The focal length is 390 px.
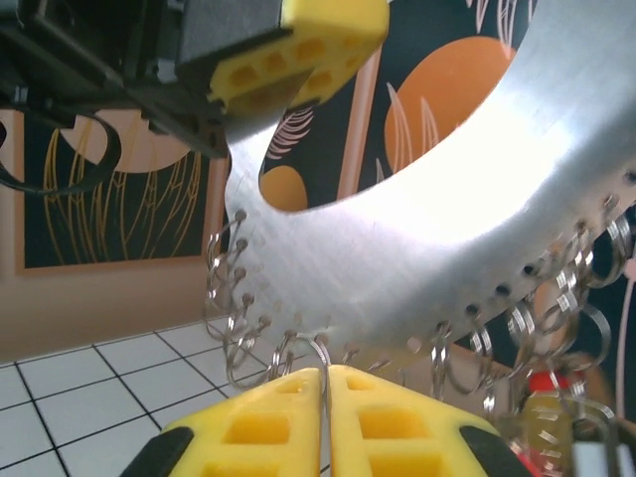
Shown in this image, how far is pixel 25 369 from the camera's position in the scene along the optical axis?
0.539m

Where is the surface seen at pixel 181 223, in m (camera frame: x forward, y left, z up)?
(0.777, 0.270, 0.039)

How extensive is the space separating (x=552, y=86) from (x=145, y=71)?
0.409 feet

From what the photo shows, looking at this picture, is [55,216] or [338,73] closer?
[338,73]

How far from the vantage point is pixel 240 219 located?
0.132 meters

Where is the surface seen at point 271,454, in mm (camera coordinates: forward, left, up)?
(58, 7, -31)

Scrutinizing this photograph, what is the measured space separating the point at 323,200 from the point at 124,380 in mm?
435

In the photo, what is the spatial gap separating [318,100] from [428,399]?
12.4 cm

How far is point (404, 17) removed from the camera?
59.8 cm

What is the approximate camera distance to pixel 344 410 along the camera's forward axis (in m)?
0.069

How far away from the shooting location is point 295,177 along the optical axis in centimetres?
78.4

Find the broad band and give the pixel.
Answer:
[447, 229]

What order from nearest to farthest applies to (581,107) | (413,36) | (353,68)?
(581,107) < (353,68) < (413,36)

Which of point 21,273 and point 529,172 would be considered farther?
point 21,273

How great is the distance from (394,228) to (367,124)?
22.63 inches

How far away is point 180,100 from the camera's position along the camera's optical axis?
13.1 cm

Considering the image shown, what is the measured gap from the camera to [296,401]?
0.237ft

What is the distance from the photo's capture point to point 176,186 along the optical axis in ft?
2.470
